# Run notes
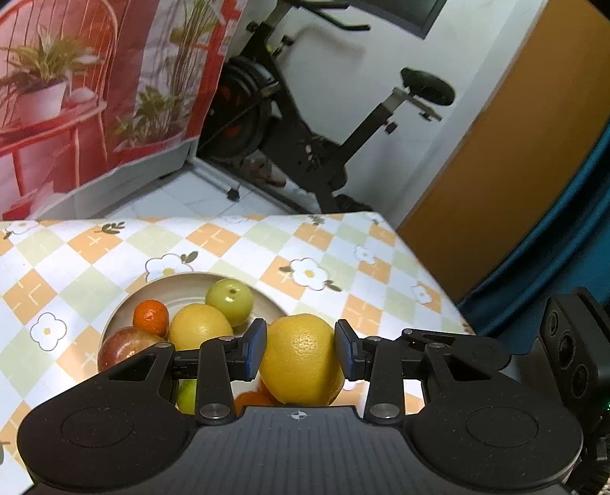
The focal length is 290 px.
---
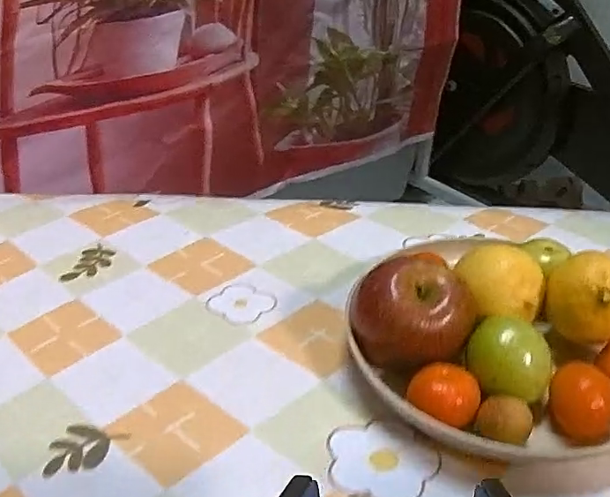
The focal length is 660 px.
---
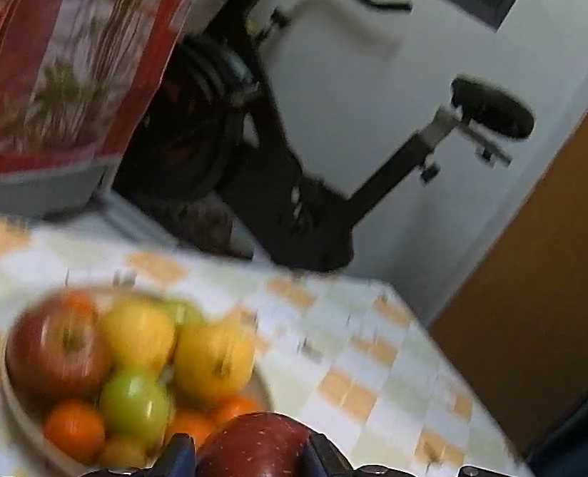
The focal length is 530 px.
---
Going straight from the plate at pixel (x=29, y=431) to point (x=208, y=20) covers 51.1 in.
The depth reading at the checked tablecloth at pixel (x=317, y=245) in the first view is 17.3 in.
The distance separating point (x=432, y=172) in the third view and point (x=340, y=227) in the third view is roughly 10.3 in.
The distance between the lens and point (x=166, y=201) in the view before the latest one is 21.4 in.
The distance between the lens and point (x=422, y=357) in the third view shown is 24.2 in.
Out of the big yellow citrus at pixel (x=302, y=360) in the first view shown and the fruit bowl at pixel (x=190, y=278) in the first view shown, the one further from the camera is the fruit bowl.
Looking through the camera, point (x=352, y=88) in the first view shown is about 45.7 in away.
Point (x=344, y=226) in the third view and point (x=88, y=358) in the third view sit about 41.1 in from each other.
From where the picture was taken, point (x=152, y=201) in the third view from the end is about 40.9 in away.
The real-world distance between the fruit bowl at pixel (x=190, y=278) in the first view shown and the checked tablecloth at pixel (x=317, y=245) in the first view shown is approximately 8.4 in.
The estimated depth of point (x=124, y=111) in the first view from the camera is 26.6 in.
